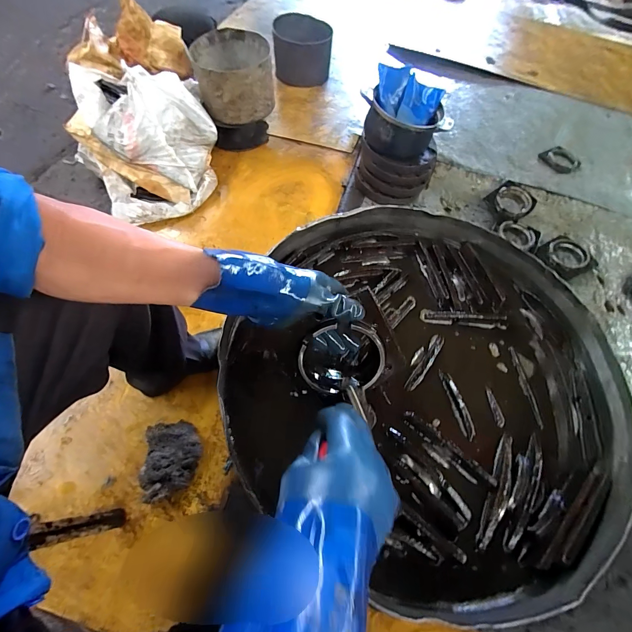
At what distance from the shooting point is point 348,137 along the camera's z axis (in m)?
1.382

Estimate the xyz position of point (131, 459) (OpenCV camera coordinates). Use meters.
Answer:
(-0.435, 0.338, 0.751)

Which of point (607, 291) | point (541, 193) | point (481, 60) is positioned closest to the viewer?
point (607, 291)

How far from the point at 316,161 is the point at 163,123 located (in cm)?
56.4

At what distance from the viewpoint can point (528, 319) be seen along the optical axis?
571 millimetres

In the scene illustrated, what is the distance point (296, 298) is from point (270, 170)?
42.36 inches

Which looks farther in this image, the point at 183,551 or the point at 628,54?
the point at 628,54

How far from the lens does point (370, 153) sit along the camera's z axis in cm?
109.9

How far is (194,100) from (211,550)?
1382mm

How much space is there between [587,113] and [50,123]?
7.894 feet

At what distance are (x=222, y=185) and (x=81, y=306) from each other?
98.1cm

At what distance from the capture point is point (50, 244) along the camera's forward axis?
12.18 inches

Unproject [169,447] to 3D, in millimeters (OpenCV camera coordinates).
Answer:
(-340, 305, 742)

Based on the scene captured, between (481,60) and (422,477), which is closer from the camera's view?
(422,477)

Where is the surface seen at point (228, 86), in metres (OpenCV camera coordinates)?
(-0.299, -0.787, 1.094)

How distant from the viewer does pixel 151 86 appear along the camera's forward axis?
1.054 m

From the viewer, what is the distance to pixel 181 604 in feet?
2.080

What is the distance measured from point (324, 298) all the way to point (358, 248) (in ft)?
0.830

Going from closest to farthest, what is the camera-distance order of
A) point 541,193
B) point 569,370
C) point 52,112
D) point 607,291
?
1. point 569,370
2. point 607,291
3. point 541,193
4. point 52,112

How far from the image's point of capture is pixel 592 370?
0.493 meters

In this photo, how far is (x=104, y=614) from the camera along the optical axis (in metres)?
0.618

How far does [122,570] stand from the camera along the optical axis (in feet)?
2.220

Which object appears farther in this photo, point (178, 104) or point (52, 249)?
point (178, 104)
